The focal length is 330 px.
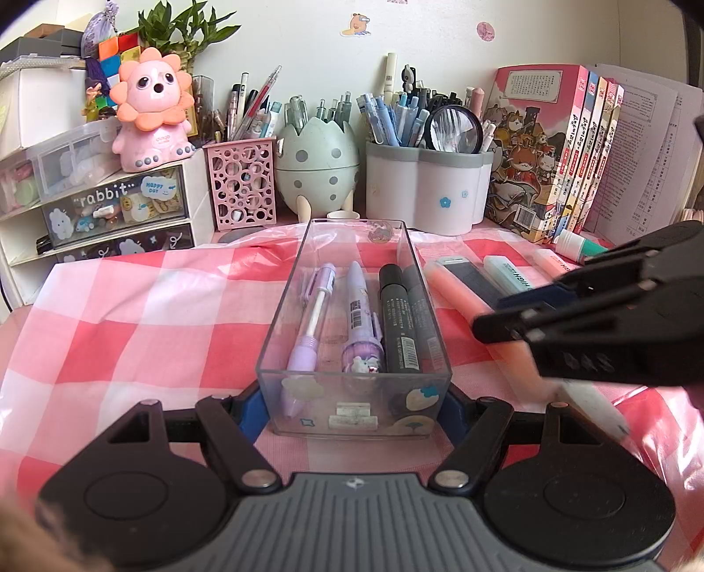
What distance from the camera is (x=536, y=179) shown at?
321 millimetres

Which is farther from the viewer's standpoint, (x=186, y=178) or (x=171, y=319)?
(x=186, y=178)

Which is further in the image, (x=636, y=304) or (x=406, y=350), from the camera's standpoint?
(x=406, y=350)

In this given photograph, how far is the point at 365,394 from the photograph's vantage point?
0.116 meters

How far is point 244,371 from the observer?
0.566ft

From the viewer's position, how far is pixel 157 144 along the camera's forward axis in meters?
0.202

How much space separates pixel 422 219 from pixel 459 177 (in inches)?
2.36

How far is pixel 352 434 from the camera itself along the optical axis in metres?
0.137

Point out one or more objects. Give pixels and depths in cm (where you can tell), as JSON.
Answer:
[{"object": "clear box", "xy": [352, 414]}, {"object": "black marker", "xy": [396, 325], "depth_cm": 18.3}]

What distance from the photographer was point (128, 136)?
7.44 inches

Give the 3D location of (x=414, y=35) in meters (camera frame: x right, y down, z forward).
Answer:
(0.079, -0.354, 0.316)

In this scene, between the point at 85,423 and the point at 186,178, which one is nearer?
the point at 85,423

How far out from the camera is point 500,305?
0.204 meters

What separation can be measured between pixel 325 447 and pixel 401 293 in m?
0.112

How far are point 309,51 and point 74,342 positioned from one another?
0.388 m

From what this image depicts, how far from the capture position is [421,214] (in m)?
0.324

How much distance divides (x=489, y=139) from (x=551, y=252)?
13.7 centimetres

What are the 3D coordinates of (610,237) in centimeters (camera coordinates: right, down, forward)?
(37.1, -9.8, 36.0)
